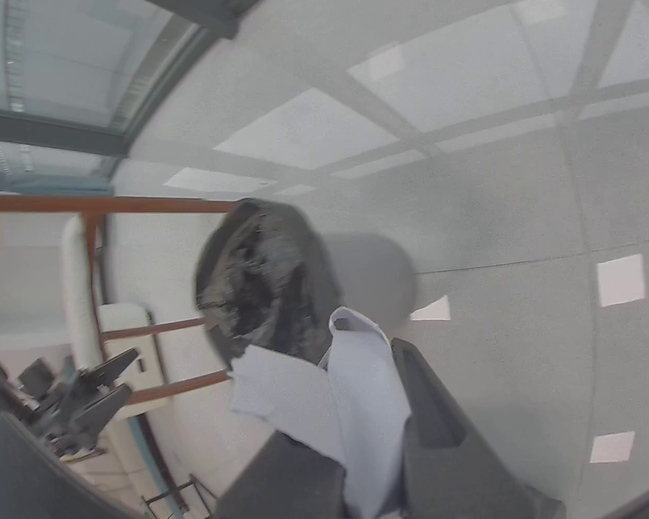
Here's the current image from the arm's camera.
**Question:** Estimate how far from the lens the surface at <267, 106> is.
(A) 93.9 cm (B) 66.3 cm
**Answer:** B

**Question:** how far between the surface at <528, 255> and the surface at <267, 106>
(A) 42.0 cm (B) 71.3 cm (C) 121.1 cm (D) 205.7 cm
**Answer:** B

**Question:** I'd like the distance from the camera to the surface at <189, 314>.
(A) 109.5 cm (B) 51.6 cm
**Answer:** A

**Question:** how far is it the surface at <264, 218> to the surface at <403, 146>
(A) 42.7 cm (B) 29.4 cm
**Answer:** B

**Question:** the surface at <403, 146> further from lens than the surface at <264, 218>
(A) Yes (B) No
**Answer:** A

**Question:** Verify: the surface at <528, 255> has smaller depth from the camera than the surface at <131, 176>.
(A) No (B) Yes
**Answer:** B

**Question:** depth from camera for the surface at <148, 314>
(A) 278.7 cm (B) 145.2 cm
**Answer:** B

**Question:** Give the 3D distance separating the surface at <148, 314> and the surface at <131, 176>.
(A) 101.2 cm (B) 55.5 cm (C) 336.1 cm (D) 184.4 cm
**Answer:** A

